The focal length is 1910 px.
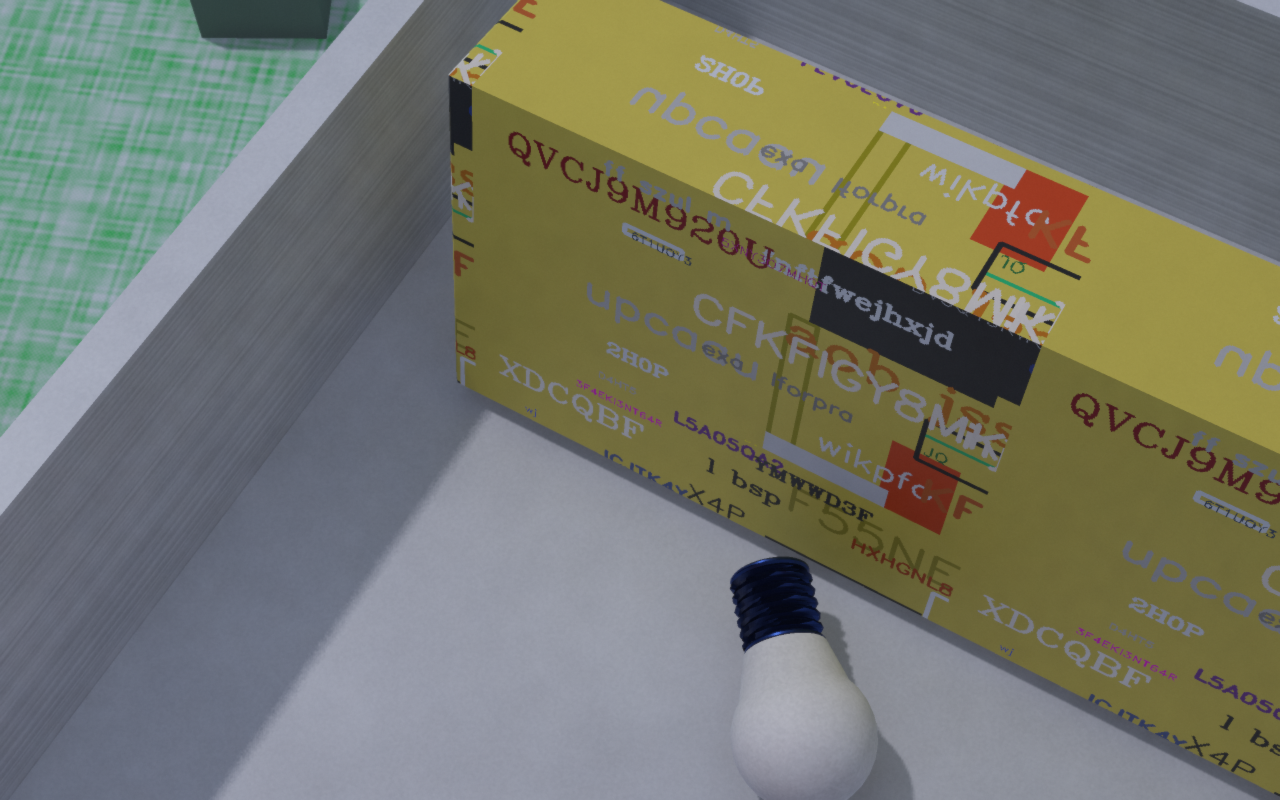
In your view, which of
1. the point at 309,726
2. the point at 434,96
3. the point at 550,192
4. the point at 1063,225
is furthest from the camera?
the point at 434,96

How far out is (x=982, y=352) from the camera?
0.327 metres

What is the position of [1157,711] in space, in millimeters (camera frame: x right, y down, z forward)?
(101, 61, 373)

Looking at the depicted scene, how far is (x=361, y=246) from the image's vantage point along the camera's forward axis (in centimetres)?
41.4

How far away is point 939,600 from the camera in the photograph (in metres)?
0.385

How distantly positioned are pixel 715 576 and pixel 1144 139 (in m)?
0.140

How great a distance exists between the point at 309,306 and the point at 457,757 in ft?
0.326

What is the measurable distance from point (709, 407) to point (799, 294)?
0.046 meters

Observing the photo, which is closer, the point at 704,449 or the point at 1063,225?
the point at 1063,225

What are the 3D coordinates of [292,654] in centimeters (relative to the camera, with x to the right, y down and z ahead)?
(-7.2, 5.3, 39.5)

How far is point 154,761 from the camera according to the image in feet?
1.260

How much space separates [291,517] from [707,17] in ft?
0.547

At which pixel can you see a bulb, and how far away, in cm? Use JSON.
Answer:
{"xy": [794, 692], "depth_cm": 36.1}

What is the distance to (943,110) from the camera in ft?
1.512

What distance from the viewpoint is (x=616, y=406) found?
396 millimetres

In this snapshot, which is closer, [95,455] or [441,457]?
[95,455]

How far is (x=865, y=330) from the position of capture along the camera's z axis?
0.338 meters

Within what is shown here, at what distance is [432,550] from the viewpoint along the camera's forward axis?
40.7 centimetres
